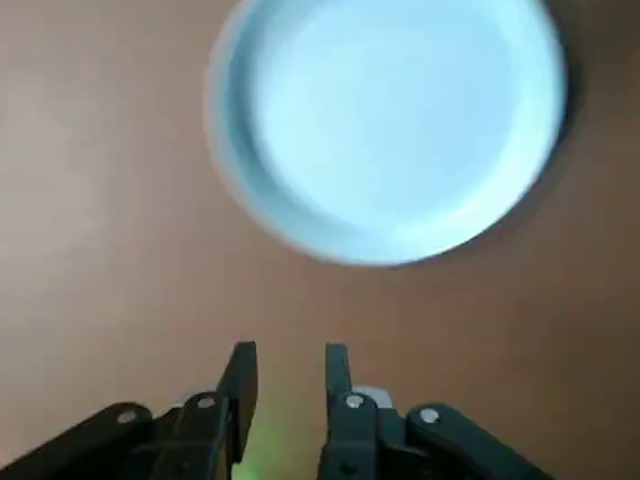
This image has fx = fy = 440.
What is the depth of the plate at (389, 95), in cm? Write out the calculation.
Real size ≈ 19.7 cm
Edges: (207, 101), (566, 101)
Size in pixels = 566 − 207 = 359 px
Distance from the camera = focal length × real size / size in pixels = 440 × 19.7 / 359 = 24.1 cm
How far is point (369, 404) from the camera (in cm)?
10.6
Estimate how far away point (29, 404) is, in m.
0.414
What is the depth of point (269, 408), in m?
0.384
